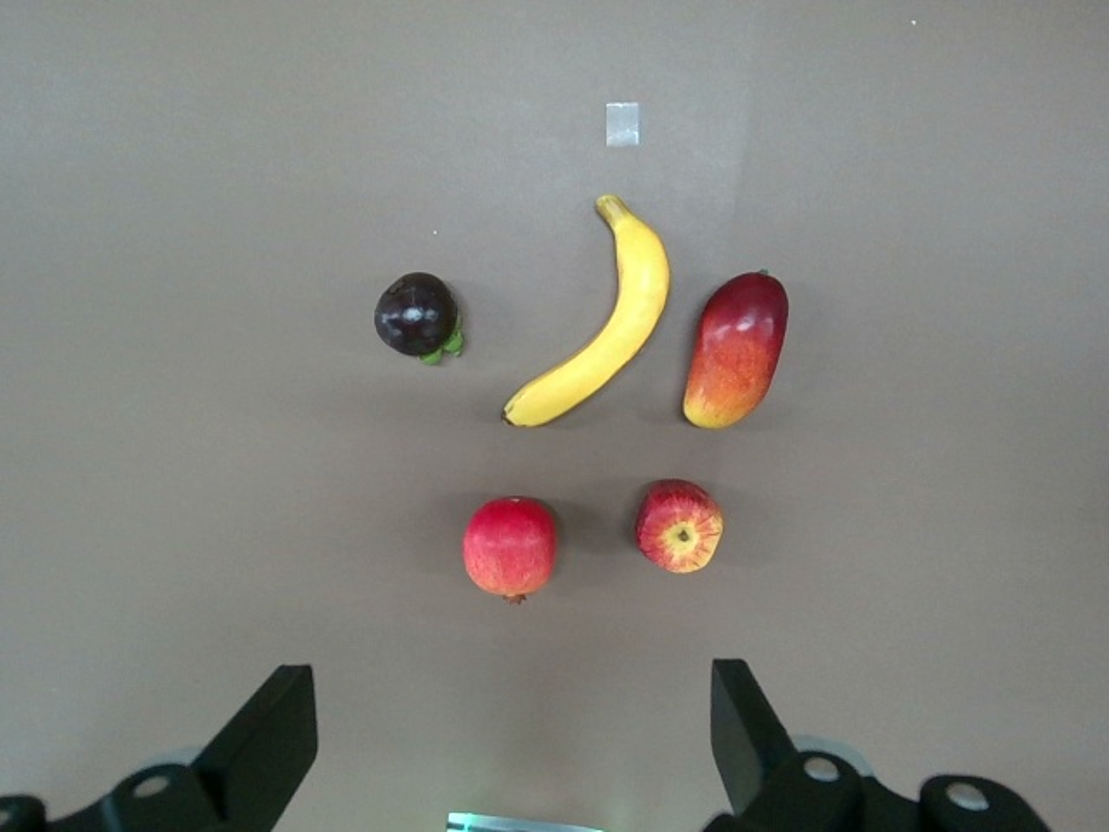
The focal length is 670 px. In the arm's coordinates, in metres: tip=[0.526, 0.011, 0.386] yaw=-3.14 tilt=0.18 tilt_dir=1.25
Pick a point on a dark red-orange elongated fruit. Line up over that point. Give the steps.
Dark red-orange elongated fruit: at (740, 328)
Spot straight below the gripper: (572, 385)
Error right in the picture ≈ 0.122 m
Error up in the picture ≈ 0.044 m
Picture right, in the arm's axes = (cos(yaw), sin(yaw)) = (cos(-3.14), sin(-3.14)) = (-1.000, -0.002)
Picture up, in the arm's axes = (-sin(yaw), cos(yaw)) = (0.002, -1.000)
Move = error right * picture right + error up * picture up = 0.122 * (-1.000, -0.002) + 0.044 * (0.002, -1.000) = (-0.122, -0.044) m
Target = tip + move = (0.526, 0.011) + (-0.122, -0.044) = (0.404, -0.033) m
Distance to move = sqrt((-0.122)^2 + (-0.044)^2) = 0.130 m
Lined up already (within 0.02 m)? 0.130 >= 0.02, so no
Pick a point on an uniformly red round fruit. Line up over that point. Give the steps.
Uniformly red round fruit: at (510, 541)
Spot straight below the gripper: (572, 385)
Error right in the picture ≈ -0.048 m
Error up in the picture ≈ -0.116 m
Picture right, in the arm's axes = (cos(yaw), sin(yaw)) = (cos(-3.14), sin(-3.14)) = (-1.000, -0.002)
Picture up, in the arm's axes = (-sin(yaw), cos(yaw)) = (0.002, -1.000)
Move = error right * picture right + error up * picture up = -0.048 * (-1.000, -0.002) + (-0.116) * (0.002, -1.000) = (0.048, 0.116) m
Target = tip + move = (0.526, 0.011) + (0.048, 0.116) = (0.574, 0.127) m
Distance to move = sqrt(0.048^2 + 0.116^2) = 0.126 m
Lined up already (within 0.02 m)? 0.126 >= 0.02, so no
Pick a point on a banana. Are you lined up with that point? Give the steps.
Banana: at (557, 390)
Spot straight below the gripper: (572, 385)
Error right in the picture ≈ -0.011 m
Error up in the picture ≈ -0.004 m
Picture right, in the arm's axes = (cos(yaw), sin(yaw)) = (cos(-3.14), sin(-3.14)) = (-1.000, -0.002)
Picture up, in the arm's axes = (-sin(yaw), cos(yaw)) = (0.002, -1.000)
Move = error right * picture right + error up * picture up = -0.011 * (-1.000, -0.002) + (-0.004) * (0.002, -1.000) = (0.011, 0.004) m
Target = tip + move = (0.526, 0.011) + (0.011, 0.004) = (0.537, 0.015) m
Distance to move = sqrt(0.011^2 + 0.004^2) = 0.012 m
Lined up (within 0.02 m)? 0.012 < 0.02, so yes
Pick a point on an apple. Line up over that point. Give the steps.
Apple: at (680, 524)
Spot straight below the gripper: (572, 385)
Error right in the picture ≈ 0.082 m
Error up in the picture ≈ -0.104 m
Picture right, in the arm's axes = (cos(yaw), sin(yaw)) = (cos(-3.14), sin(-3.14)) = (-1.000, -0.002)
Picture up, in the arm's axes = (-sin(yaw), cos(yaw)) = (0.002, -1.000)
Move = error right * picture right + error up * picture up = 0.082 * (-1.000, -0.002) + (-0.104) * (0.002, -1.000) = (-0.082, 0.104) m
Target = tip + move = (0.526, 0.011) + (-0.082, 0.104) = (0.444, 0.115) m
Distance to move = sqrt((-0.082)^2 + 0.104^2) = 0.132 m
Lined up already (within 0.02 m)? 0.132 >= 0.02, so no
